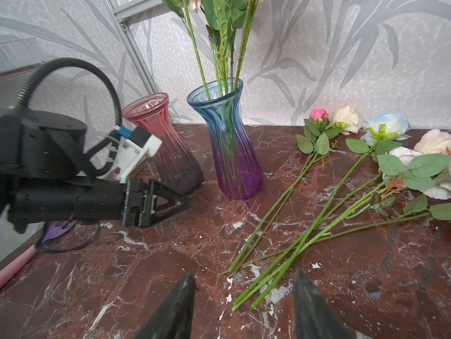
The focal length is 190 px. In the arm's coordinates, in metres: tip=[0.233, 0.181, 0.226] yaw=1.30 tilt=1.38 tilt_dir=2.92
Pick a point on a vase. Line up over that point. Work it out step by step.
Vase: at (239, 173)
Going straight down, the gripper lands: below the image
Error right in the image ~ -0.034 m
Error up in the image ~ 0.262 m
Image right, in the arm's axes = (cos(yaw), sin(yaw)) = (cos(1.30), sin(1.30)) = (0.267, 0.964)
Image up, in the arm's axes = (-sin(yaw), cos(yaw)) = (-0.964, 0.267)
Move = error right * image right + error up * image up = -0.034 * (0.267, 0.964) + 0.262 * (-0.964, 0.267) = (-0.262, 0.037) m
New position = tip + move = (0.233, 0.181) + (-0.262, 0.037) = (-0.029, 0.218) m
Length of the move = sqrt((-0.262)**2 + 0.037**2) = 0.265 m
Lined up already (within 0.02 m)? 0.265 >= 0.02, so no
